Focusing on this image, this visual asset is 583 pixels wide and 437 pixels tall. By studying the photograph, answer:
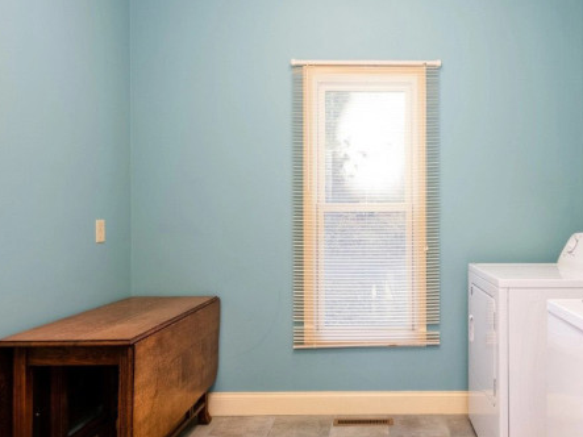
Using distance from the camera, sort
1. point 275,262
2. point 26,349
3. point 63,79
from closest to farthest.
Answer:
point 26,349 < point 63,79 < point 275,262

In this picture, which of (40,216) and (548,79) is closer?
(40,216)

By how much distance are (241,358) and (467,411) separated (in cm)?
134

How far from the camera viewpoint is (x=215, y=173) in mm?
3147

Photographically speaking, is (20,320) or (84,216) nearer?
(20,320)

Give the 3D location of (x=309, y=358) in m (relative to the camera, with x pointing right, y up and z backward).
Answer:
(0.12, -0.81, -3.04)

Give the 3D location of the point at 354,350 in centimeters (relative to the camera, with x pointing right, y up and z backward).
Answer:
(37, -77, -299)

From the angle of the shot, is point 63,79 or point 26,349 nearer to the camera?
point 26,349

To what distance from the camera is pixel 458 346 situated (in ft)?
9.54

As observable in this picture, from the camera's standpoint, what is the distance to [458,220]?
9.58ft

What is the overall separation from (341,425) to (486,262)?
1223 millimetres

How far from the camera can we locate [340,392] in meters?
3.00

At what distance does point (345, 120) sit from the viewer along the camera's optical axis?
3.01 metres

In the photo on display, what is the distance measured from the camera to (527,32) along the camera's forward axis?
290 centimetres

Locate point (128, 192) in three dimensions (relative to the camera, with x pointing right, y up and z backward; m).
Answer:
(-0.89, 0.14, -3.19)

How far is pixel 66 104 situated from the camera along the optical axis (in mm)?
2603

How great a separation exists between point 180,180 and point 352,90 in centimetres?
111

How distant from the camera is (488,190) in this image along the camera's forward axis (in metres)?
2.90

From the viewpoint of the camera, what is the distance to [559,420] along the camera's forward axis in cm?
129

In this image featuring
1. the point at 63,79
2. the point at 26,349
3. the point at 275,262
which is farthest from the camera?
the point at 275,262

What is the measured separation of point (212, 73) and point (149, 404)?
1868mm

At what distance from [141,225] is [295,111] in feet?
3.60

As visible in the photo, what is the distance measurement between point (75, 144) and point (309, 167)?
3.78 feet
